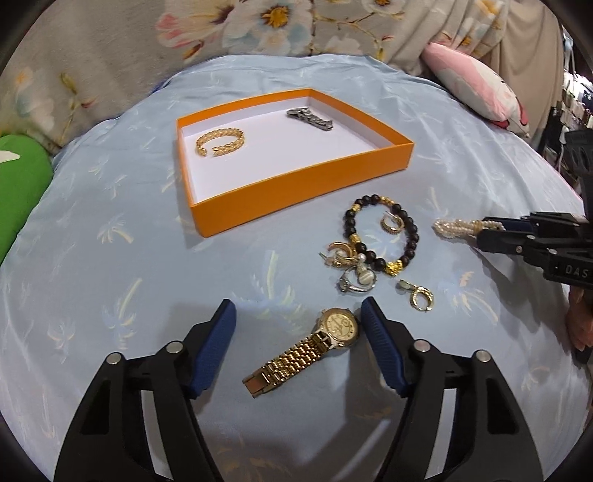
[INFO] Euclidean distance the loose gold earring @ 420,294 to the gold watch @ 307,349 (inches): 3
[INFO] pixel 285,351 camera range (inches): 4
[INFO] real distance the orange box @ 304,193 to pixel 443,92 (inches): 27
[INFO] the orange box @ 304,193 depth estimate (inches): 7
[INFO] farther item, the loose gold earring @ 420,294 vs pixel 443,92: pixel 443,92
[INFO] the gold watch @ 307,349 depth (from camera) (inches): 4
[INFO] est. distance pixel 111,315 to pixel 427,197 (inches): 11
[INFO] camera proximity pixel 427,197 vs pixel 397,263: pixel 397,263
